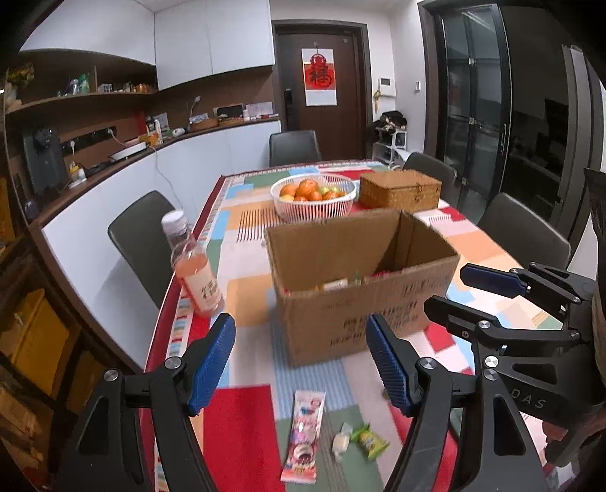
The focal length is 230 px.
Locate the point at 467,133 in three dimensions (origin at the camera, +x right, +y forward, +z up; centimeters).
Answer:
(128.8, 126.0, 95.7)

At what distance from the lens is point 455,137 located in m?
1.423

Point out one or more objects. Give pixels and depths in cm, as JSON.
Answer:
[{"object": "pink packet", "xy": [304, 435], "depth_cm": 22.0}, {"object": "bottle", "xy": [192, 265], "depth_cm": 33.8}, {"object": "bench", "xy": [242, 427], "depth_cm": 23.7}, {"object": "cardboard box", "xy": [359, 288], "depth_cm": 22.8}, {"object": "green candy", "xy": [369, 440], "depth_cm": 20.3}]

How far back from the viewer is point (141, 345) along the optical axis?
35.99 inches

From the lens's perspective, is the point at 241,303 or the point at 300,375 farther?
the point at 241,303

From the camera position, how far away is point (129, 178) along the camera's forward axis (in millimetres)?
952

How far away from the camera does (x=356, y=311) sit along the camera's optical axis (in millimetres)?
251

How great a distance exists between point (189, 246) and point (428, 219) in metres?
0.630

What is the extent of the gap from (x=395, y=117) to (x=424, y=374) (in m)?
2.510

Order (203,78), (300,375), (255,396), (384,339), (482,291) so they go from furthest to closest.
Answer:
(203,78) → (482,291) → (300,375) → (255,396) → (384,339)

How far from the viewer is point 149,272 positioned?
26.89 inches

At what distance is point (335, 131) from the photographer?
2279 mm

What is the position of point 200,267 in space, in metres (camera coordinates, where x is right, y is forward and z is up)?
(-0.159, 0.347, -0.016)

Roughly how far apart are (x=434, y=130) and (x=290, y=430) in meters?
2.226

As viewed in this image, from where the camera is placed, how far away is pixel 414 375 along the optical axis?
6.9 cm

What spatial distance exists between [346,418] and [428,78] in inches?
88.38

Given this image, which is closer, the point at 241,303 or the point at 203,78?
the point at 241,303

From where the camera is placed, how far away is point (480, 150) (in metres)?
1.193
